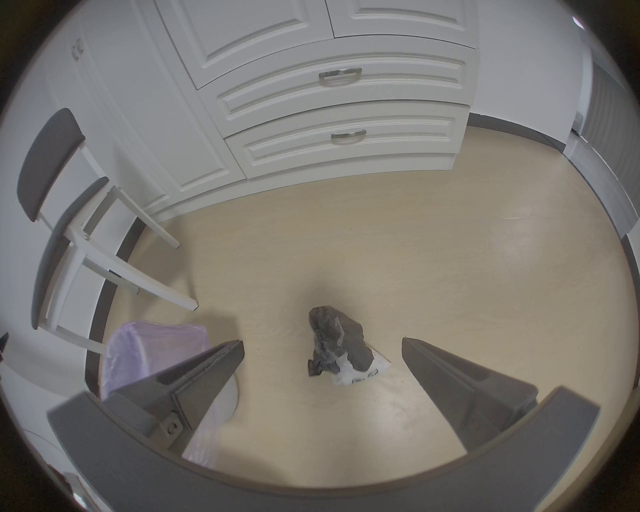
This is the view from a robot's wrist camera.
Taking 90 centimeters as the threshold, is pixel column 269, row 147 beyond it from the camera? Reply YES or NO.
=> NO
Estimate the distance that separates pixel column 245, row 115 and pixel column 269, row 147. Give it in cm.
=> 13
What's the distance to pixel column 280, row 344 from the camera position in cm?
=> 36
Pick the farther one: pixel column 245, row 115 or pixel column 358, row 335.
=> pixel column 245, row 115
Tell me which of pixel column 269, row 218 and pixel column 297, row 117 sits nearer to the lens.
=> pixel column 297, row 117
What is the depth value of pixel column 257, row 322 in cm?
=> 40
